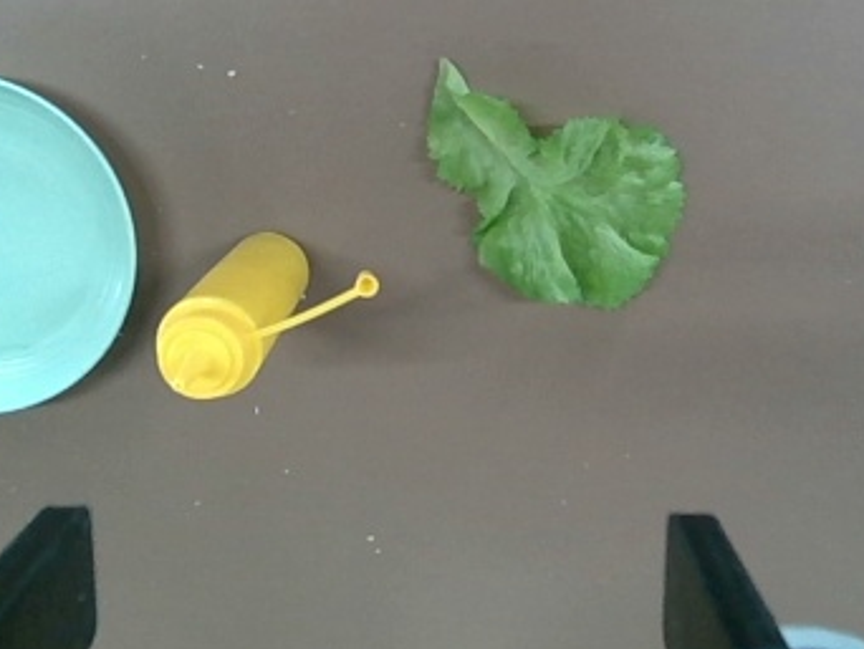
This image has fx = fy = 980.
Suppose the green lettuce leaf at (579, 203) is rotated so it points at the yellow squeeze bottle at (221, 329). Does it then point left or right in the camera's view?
left
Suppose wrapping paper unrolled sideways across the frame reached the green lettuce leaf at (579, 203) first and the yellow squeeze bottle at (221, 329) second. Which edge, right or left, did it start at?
right
